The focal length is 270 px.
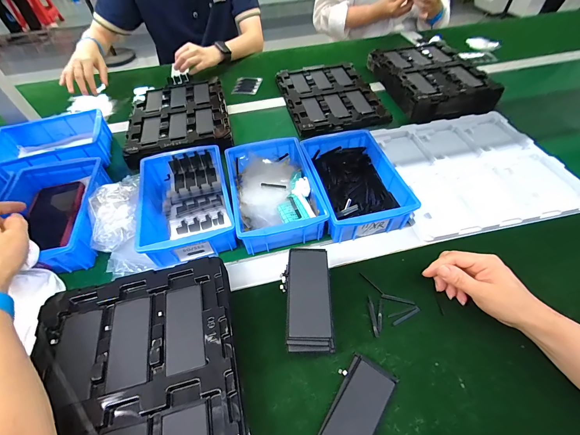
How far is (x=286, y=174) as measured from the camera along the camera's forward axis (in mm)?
489

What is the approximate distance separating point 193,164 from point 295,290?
330 mm

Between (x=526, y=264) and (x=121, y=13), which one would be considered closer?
(x=526, y=264)

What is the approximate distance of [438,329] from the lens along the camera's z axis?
0.347 metres

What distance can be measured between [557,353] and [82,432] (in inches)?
19.36

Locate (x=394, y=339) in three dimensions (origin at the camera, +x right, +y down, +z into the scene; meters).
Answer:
(0.130, 0.152, 0.341)

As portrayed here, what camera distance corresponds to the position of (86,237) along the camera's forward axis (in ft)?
1.342

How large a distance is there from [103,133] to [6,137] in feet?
0.608

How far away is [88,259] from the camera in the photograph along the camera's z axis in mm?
415

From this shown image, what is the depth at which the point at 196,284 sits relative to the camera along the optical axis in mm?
352

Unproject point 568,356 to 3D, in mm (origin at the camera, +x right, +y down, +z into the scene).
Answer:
(296, 148, 293)

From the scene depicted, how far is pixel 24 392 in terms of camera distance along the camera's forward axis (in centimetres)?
23.8

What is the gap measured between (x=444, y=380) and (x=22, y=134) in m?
0.860

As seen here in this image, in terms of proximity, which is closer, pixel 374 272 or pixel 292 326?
pixel 292 326

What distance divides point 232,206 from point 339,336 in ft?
0.757

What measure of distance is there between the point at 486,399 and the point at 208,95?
0.761 meters

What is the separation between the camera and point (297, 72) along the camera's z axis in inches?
30.44

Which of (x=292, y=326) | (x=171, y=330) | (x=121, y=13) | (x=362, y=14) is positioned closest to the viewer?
(x=292, y=326)

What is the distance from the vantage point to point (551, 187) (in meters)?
0.495

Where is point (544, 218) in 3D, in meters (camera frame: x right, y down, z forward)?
(0.409, 0.002, 0.442)

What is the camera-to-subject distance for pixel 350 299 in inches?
14.82

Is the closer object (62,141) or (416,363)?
(416,363)

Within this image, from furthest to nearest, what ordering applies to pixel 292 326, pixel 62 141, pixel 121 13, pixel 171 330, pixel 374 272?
pixel 121 13, pixel 62 141, pixel 374 272, pixel 171 330, pixel 292 326
